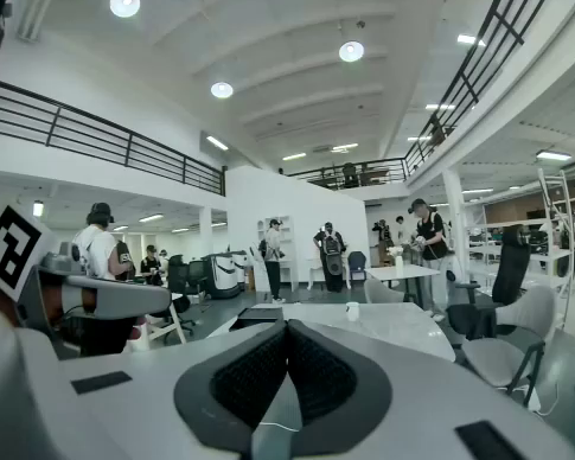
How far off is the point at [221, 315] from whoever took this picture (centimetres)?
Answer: Approximately 292.1 centimetres.
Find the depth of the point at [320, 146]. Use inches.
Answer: Estimated at 338.2 inches.
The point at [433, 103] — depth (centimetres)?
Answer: It's about 462.6 centimetres away.
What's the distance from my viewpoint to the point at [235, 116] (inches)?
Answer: It's 246.7 inches away.
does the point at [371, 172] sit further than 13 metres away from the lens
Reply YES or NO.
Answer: NO.
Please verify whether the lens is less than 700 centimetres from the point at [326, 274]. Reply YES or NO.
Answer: YES.
